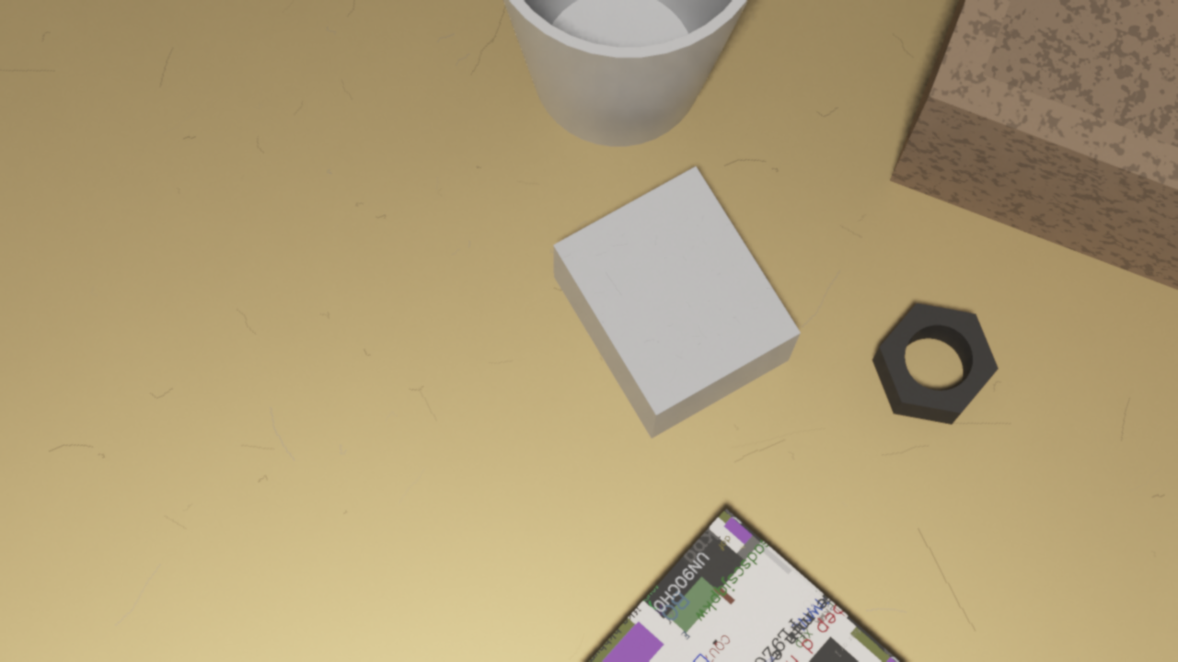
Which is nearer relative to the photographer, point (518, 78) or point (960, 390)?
point (960, 390)

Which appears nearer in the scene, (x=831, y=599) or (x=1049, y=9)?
(x=831, y=599)

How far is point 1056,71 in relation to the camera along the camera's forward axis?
682 mm

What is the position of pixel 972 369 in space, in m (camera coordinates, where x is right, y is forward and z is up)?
(0.117, 0.642, -0.012)

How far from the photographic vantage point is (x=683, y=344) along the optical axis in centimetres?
62.5

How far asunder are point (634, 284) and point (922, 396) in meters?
0.10

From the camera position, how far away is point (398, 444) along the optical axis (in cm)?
65.1

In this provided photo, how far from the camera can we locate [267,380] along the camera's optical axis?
0.66m

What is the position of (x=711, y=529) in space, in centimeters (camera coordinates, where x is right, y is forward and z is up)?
(3.6, 62.2, -5.9)

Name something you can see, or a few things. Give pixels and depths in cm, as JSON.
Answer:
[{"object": "nut", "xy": [950, 333], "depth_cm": 65.1}]

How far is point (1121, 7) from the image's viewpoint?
0.69 m

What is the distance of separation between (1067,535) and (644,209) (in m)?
0.17

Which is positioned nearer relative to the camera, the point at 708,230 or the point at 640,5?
the point at 708,230

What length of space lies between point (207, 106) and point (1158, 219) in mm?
301

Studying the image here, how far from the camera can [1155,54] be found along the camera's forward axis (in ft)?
2.25

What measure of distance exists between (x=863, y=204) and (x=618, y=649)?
0.17 metres

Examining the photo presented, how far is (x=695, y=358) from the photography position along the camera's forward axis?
62.4 cm

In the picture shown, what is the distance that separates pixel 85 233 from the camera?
668 millimetres
